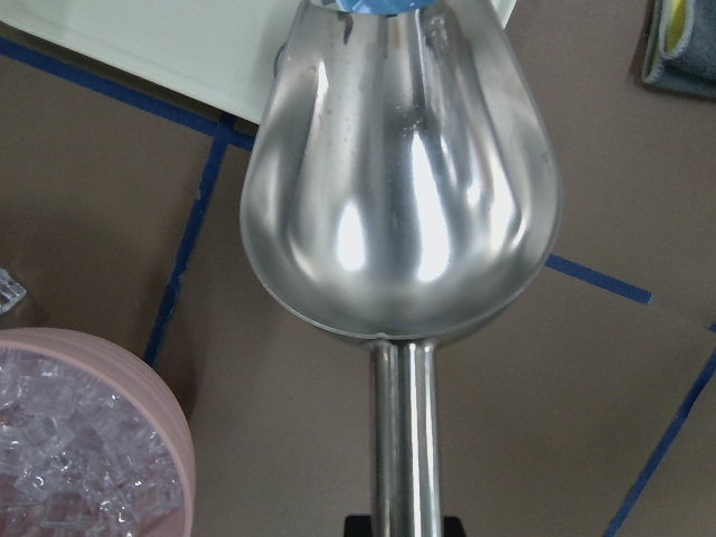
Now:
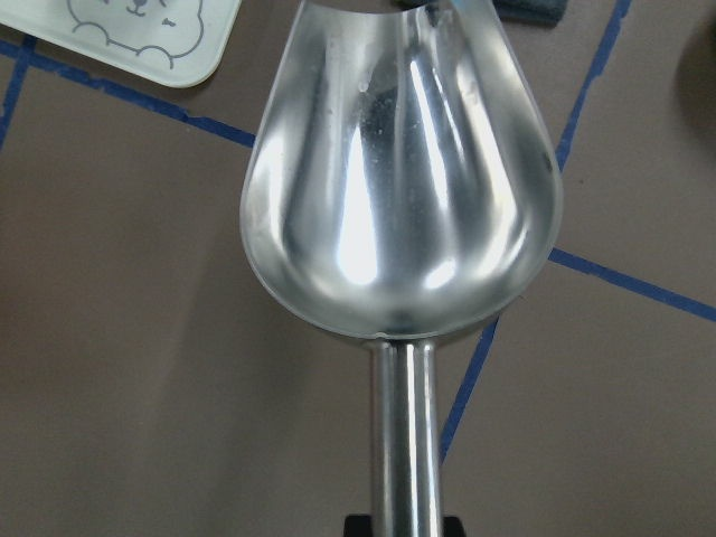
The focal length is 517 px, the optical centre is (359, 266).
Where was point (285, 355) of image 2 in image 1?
[485, 433]
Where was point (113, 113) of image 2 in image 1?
hidden
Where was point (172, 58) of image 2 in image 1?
hidden
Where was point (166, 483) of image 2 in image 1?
out of view
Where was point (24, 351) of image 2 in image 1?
[225, 433]
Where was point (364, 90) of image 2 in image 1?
moved
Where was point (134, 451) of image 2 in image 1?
[333, 517]
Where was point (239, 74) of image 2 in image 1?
hidden
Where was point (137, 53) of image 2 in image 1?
hidden
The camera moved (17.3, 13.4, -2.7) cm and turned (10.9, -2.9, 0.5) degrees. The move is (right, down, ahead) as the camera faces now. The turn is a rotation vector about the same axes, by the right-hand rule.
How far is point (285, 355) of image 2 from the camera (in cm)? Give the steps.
In image 1: (485, 433)
Lens distortion: small
Without the rotation = (485, 433) rotated by (-10.9, 2.9, -0.5) degrees = (527, 552)
Disparity in x = 527 - 285 = 242 px
Pixels from centre = 527 - 359 = 168 px
Depth = (focal length × move right - pixels from centre × move ahead) / disparity = (517 × 17.3 - 168 × (-2.7)) / 242 = (8944.1 - (-453.6)) / 242 = 9397.7 / 242 = 38.8 cm
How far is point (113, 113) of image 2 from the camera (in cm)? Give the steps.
In image 1: hidden, so can't triangulate
Depth ≈ 37.8 cm
